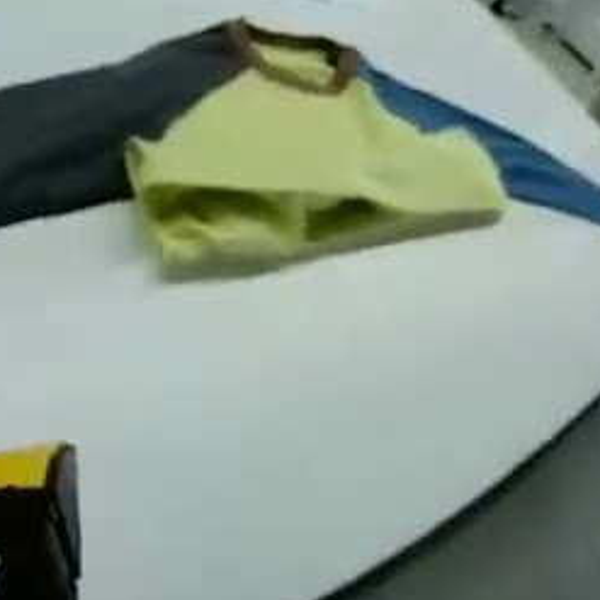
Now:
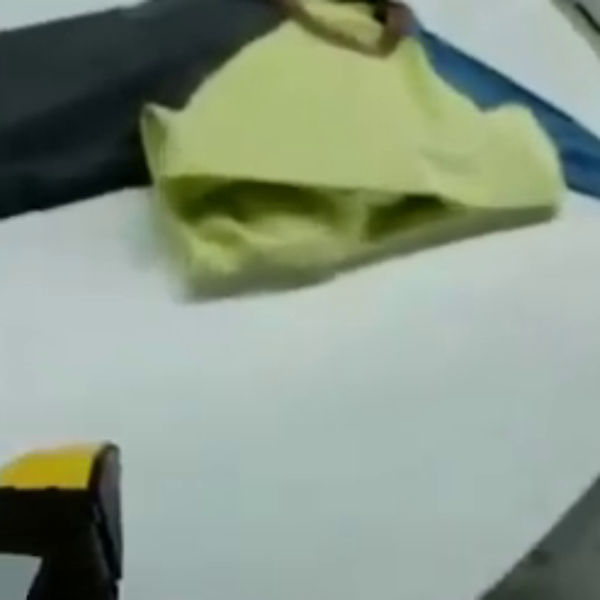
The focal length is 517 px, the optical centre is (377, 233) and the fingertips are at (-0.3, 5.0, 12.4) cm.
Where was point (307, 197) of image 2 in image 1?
[256, 203]
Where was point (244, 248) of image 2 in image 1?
[204, 241]
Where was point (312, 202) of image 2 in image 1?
[259, 206]
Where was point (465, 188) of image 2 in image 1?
[400, 195]
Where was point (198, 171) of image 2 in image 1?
[166, 180]
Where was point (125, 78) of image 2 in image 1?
[114, 119]
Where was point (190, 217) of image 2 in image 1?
[163, 220]
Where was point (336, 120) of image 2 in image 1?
[289, 147]
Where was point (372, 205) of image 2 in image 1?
[311, 209]
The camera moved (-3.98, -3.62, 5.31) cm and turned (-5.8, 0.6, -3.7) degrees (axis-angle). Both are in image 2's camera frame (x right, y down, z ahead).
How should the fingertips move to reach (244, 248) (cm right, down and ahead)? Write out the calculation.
Match in image 1: (204, 241)
Lens distortion: small
Corrected for the turn = (204, 241) rotated by (5.8, -0.6, 3.7) degrees = (199, 177)
Parallax in y = 177 - 248 = -71 px
Pixels from centre = 177 - 233 = -56 px
Depth = (focal length × move down - pixels from centre × move ahead) / parallax = (517 × (-3.62) - (-56) × 5.31) / (-71) = (-1871.54 - (-297.36)) / (-71) = -1574.18 / (-71) = 22.2 cm
Right of the camera = (x - centre x) × depth / focal length = (244 - 377) × 22.2 / 517 = -5.7 cm
Down from the camera = (y - centre y) × depth / focal length = (248 - 233) × 22.2 / 517 = 0.6 cm
Offset = (right, down, depth) - fingertips = (-5.7, 0.6, 22.2) - (-0.3, 5.0, 12.4) = (-5.4, -4.4, 9.8) cm
If I closed now, would that point be between the fingertips? no
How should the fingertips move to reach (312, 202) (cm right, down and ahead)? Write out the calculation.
Match in image 1: (259, 206)
Lens distortion: small
Corrected for the turn = (259, 206) rotated by (5.8, -0.6, 3.7) degrees = (256, 145)
Parallax in y = 145 - 202 = -57 px
Pixels from centre = 145 - 233 = -88 px
Depth = (focal length × move down - pixels from centre × move ahead) / parallax = (517 × (-3.62) - (-88) × 5.31) / (-57) = (-1871.54 - (-467.28)) / (-57) = -1404.26 / (-57) = 24.6 cm
Right of the camera = (x - centre x) × depth / focal length = (312 - 377) × 24.6 / 517 = -3.1 cm
Down from the camera = (y - centre y) × depth / focal length = (202 - 233) × 24.6 / 517 = -1.5 cm
Offset = (right, down, depth) - fingertips = (-3.1, -1.5, 24.6) - (-0.3, 5.0, 12.4) = (-2.8, -6.5, 12.2) cm
If I closed now, would that point be between the fingertips? no
